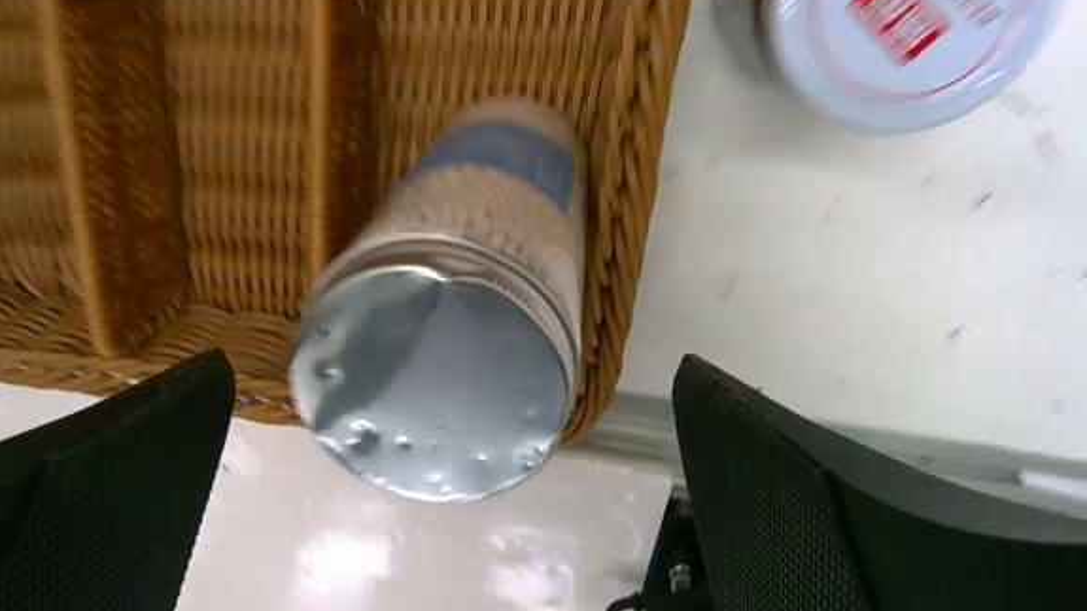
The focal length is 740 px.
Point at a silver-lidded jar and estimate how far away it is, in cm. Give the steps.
Location: (433, 373)
Edges: (311, 293), (582, 304)
Span in the image = √((582 − 311)² + (304 − 293)²) = 271 px
Real span ≈ 5.6 cm
Distance = focal length × real span ÷ span in the image = 740 × 5.6 ÷ 271 = 15.3 cm
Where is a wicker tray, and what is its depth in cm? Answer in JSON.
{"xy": [172, 42], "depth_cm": 27.9}
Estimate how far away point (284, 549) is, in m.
0.387
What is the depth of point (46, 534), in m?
0.088
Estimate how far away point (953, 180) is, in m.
0.268
